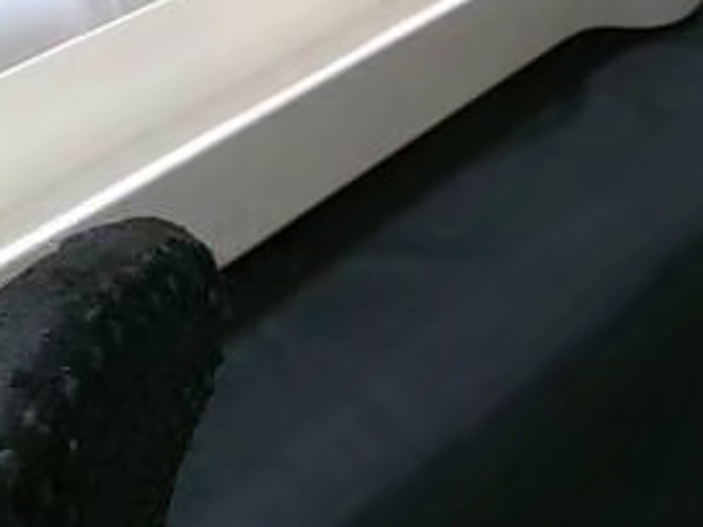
Measured from the camera, the farther of the surface at (195,153) and the surface at (603,71) is the surface at (603,71).
Measured from the camera, the farther of the surface at (345,443) and the surface at (267,231) is the surface at (267,231).
Measured from the camera, the farther of the surface at (324,391) and the surface at (192,362) is the surface at (324,391).
